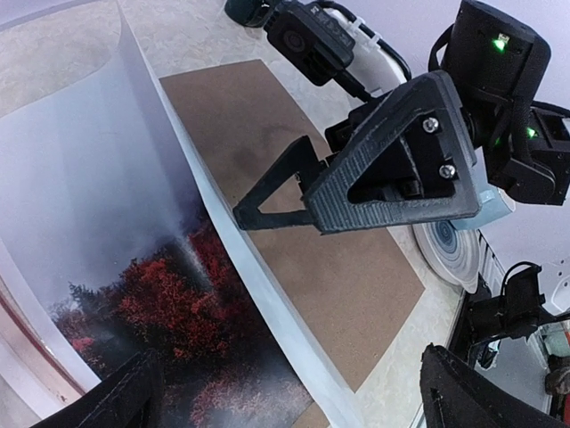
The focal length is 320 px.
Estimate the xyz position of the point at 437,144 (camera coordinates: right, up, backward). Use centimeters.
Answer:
(6.4, 3.0, -11.9)

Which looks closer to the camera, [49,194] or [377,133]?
[377,133]

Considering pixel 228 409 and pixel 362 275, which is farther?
pixel 362 275

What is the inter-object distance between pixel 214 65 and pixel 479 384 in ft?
1.372

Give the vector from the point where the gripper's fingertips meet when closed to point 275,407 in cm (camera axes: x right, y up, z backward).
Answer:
(-1.0, -12.0, -15.0)

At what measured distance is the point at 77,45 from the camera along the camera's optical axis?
0.918 ft

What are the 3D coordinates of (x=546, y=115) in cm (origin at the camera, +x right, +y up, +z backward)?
(21.3, 8.1, -18.6)

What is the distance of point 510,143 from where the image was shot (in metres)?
0.177

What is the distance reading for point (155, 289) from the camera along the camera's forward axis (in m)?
0.237

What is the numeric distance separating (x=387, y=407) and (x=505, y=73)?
1.131 ft

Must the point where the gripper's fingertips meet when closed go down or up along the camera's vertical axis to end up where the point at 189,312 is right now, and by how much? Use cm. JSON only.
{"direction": "down", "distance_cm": 3.0}

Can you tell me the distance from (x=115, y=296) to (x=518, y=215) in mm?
655

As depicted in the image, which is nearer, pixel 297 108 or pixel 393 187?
pixel 393 187

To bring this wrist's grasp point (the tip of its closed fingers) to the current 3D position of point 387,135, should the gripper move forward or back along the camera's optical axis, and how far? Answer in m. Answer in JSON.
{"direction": "forward", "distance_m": 0.020}

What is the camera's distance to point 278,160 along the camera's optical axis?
209 millimetres

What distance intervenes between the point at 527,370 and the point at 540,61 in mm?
681

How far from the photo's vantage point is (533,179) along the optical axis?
178 millimetres

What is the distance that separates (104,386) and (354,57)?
0.638 ft

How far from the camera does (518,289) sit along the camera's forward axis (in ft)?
1.154

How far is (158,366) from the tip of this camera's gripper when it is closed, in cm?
4.6

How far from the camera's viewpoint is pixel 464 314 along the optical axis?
0.423m

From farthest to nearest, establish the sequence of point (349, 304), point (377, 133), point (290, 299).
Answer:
point (349, 304) → point (290, 299) → point (377, 133)

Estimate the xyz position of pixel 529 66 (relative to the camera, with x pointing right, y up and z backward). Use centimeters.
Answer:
(15.9, 9.6, -14.6)

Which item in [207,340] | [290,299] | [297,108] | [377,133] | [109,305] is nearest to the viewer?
[377,133]

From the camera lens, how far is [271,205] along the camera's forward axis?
32.1 cm

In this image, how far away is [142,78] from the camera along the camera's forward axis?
12.13 inches

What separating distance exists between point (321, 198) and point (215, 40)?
393 mm
